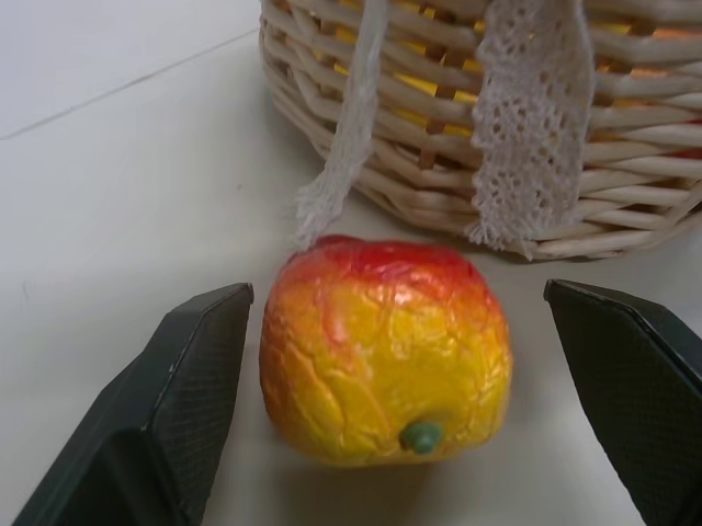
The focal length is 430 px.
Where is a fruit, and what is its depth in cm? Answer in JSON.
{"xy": [383, 350], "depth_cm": 7.3}
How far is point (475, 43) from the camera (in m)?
0.09
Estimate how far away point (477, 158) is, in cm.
10.8
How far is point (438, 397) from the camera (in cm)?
7.4
